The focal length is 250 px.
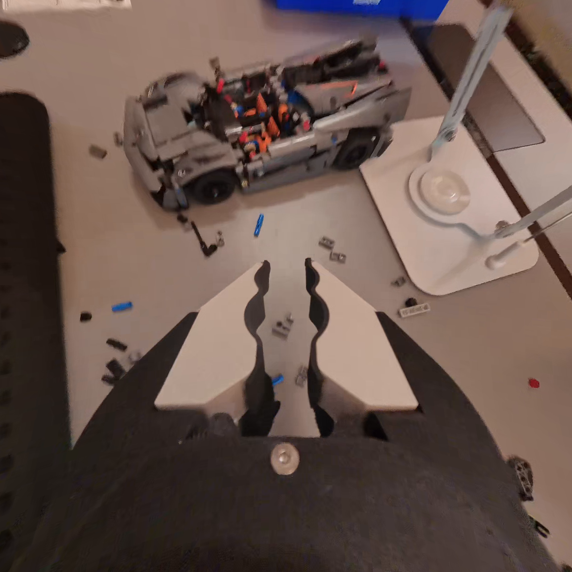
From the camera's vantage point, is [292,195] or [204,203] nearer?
[204,203]

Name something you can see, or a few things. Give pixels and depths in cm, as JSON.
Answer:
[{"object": "blue pin", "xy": [258, 225], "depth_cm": 25.8}, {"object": "grey Lego car", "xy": [257, 128], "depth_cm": 24.6}, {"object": "table", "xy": [312, 214], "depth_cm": 27.4}]

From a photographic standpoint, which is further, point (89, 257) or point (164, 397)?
point (89, 257)

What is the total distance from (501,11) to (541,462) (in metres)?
0.373

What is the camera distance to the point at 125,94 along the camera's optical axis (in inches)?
11.63

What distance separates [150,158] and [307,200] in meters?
0.156

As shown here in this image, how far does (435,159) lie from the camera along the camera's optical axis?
30.7 cm

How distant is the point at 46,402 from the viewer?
0.187 metres

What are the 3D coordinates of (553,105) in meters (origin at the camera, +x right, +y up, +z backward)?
(0.403, 0.273, -0.371)

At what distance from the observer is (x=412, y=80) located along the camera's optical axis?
1.168ft

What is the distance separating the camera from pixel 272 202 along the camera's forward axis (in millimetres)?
274

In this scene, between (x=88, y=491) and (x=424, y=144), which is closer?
(x=88, y=491)

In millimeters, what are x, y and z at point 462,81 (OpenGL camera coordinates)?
(170, 198, -238)

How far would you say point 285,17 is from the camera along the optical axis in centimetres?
36.8

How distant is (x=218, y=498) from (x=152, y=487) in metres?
0.013

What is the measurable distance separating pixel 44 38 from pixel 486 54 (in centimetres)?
49.2

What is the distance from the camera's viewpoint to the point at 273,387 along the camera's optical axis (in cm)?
21.9

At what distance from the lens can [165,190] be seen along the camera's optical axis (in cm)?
23.1
